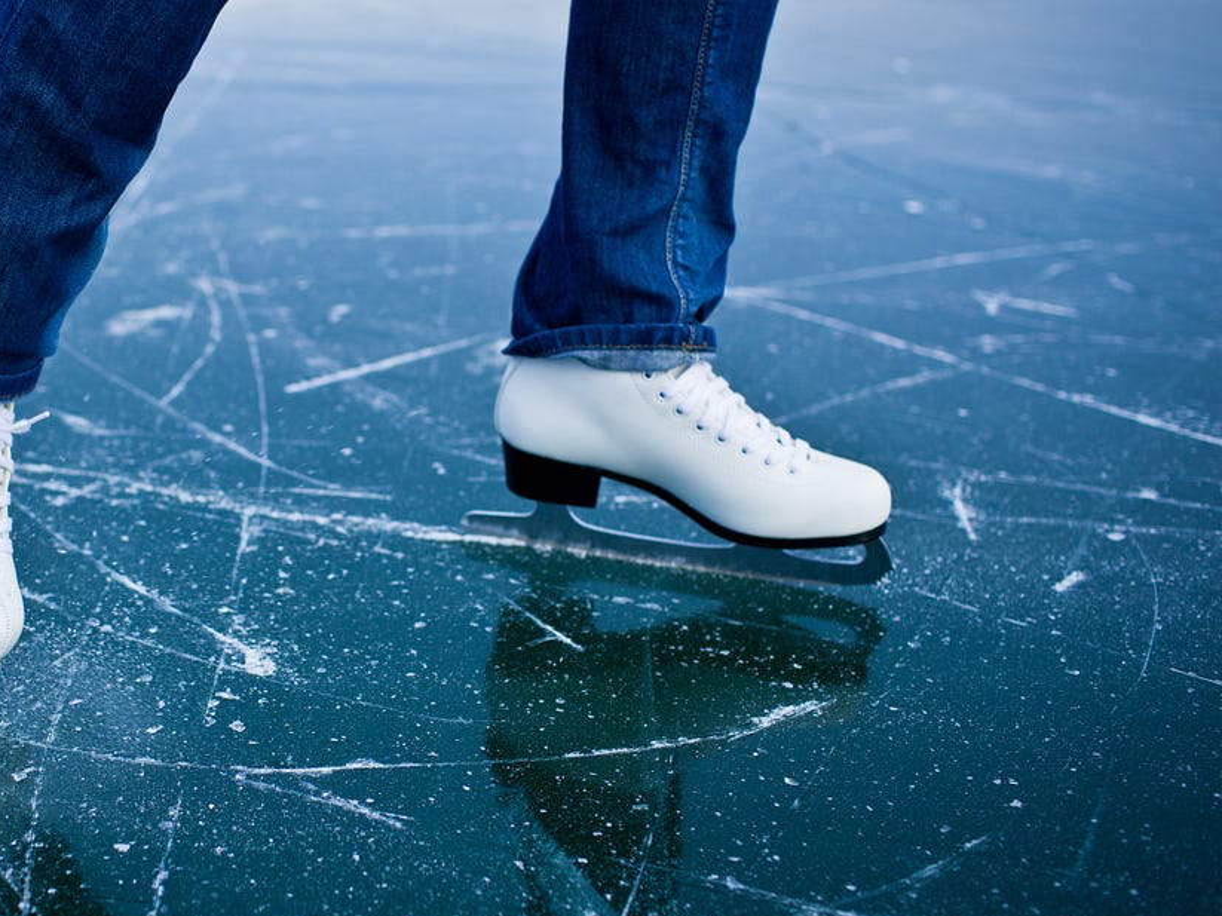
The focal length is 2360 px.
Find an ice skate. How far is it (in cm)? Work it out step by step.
Position in the image: (680, 469)
Edges: (495, 419), (881, 530)
Size in the image = √((881 - 495)² + (530 - 419)²) = 402 px
Actual size ≈ 25.1 cm
Distance from the camera = focal length × actual size / size in the image = 2360 × 25.1 / 402 = 147.4 cm
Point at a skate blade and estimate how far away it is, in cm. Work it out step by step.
Position in the image: (682, 553)
Edges: (462, 521), (885, 575)
Size in the image = √((885 - 462)² + (575 - 521)²) = 426 px
Actual size ≈ 27.5 cm
Distance from the camera = focal length × actual size / size in the image = 2360 × 27.5 / 426 = 152.3 cm
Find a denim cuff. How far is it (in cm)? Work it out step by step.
Position in the image: (619, 346)
Edges: (504, 348), (713, 345)
Size in the image = √((713 - 504)² + (348 - 345)²) = 209 px
Actual size ≈ 12.9 cm
Distance from the camera = focal length × actual size / size in the image = 2360 × 12.9 / 209 = 145.7 cm
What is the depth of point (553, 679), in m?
1.372
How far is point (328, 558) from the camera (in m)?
1.491
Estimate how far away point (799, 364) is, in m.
1.831
